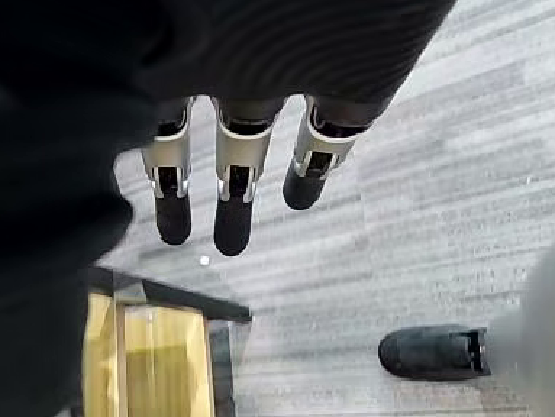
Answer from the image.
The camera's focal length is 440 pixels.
Question: Tell me how far into the scene the spot at (438, 34) sits, measured from the camera.
Options: 67.5 centimeters | 45.9 centimeters | 99.1 centimeters | 31.3 centimeters
Answer: 67.5 centimeters

Question: Tell me how far into the scene the spot at (403, 322) sits, measured from the camera.
Options: 56.9 centimeters | 27.0 centimeters
Answer: 56.9 centimeters

Question: Tell me how far into the scene the spot at (115, 356) sits, measured from the camera.
Options: 39.4 centimeters | 74.4 centimeters
Answer: 39.4 centimeters

